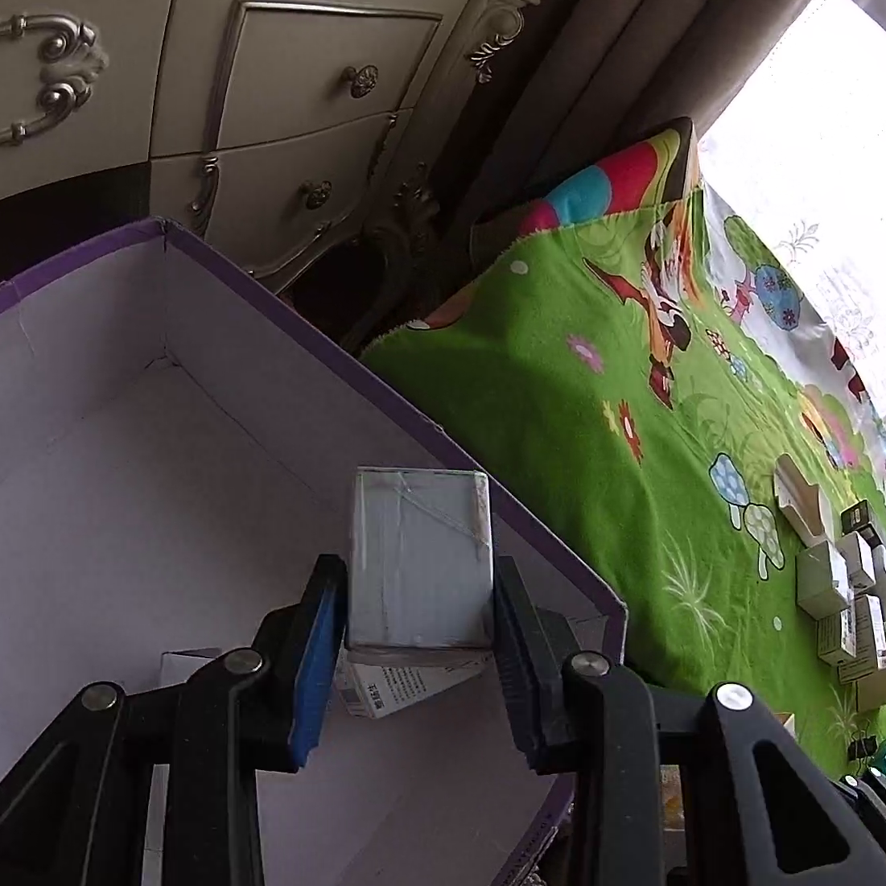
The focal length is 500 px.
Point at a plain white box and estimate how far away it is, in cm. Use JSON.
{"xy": [423, 537], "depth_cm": 11.0}
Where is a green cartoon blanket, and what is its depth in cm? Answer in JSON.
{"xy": [633, 366], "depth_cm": 28.5}
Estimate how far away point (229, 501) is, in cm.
26.7
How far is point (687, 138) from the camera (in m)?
0.33
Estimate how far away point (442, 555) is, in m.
0.11
